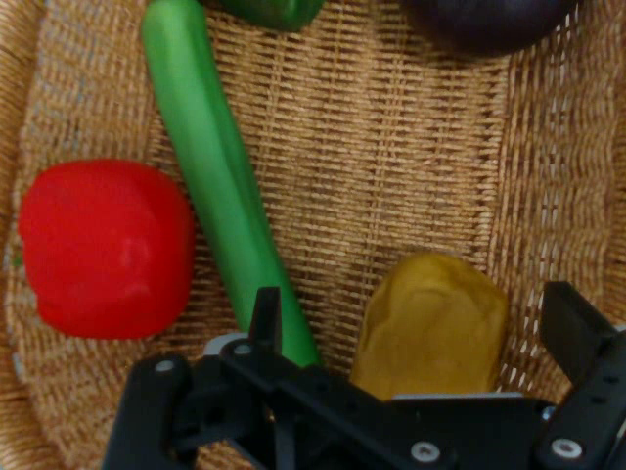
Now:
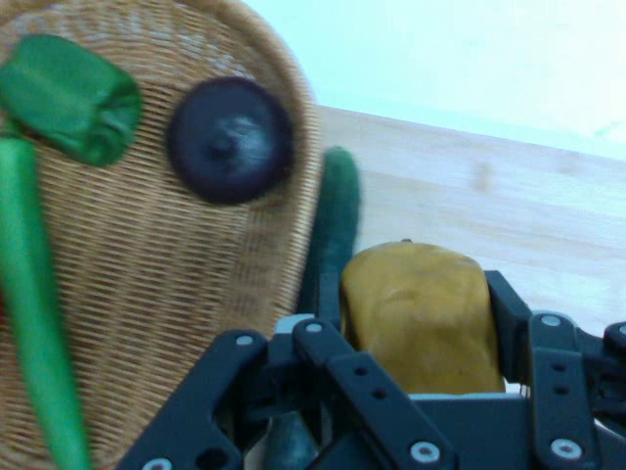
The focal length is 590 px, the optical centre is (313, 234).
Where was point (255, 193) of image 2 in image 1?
[547, 24]
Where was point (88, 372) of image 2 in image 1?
[318, 312]
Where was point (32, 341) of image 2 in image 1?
[246, 274]
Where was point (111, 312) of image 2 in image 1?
[335, 229]
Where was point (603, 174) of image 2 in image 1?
out of view
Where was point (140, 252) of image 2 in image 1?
[361, 143]
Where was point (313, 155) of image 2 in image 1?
out of view
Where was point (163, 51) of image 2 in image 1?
out of view
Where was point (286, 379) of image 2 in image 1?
moved
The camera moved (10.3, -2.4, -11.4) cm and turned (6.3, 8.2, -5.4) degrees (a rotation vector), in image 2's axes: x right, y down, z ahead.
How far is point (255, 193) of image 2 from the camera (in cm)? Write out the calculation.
Same point in image 1: (547, 24)
Lens distortion: small
Without the rotation = (547, 24) rotated by (-6.3, -8.2, 5.4) degrees = (463, 119)
Shift in x = 463 - 255 = 208 px
Pixels from centre = 463 - 313 = 150 px
Depth = (focal length * move right - pixels from centre * move ahead) / shift = (590 * 10.3 - 150 * (-11.4)) / 208 = (6077 - (-1710)) / 208 = 7787 / 208 = 37.4 cm
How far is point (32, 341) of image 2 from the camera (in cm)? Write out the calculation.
Same point in image 1: (246, 274)
Lens distortion: small
Without the rotation = (246, 274) rotated by (-6.3, -8.2, 5.4) degrees = (150, 331)
Shift in x = 150 - 32 = 118 px
Pixels from centre = 150 - 313 = -163 px
Depth = (focal length * move right - pixels from centre * move ahead) / shift = (590 * 10.3 - (-163) * (-11.4)) / 118 = (6077 - 1858.2) / 118 = 4218.8 / 118 = 35.8 cm
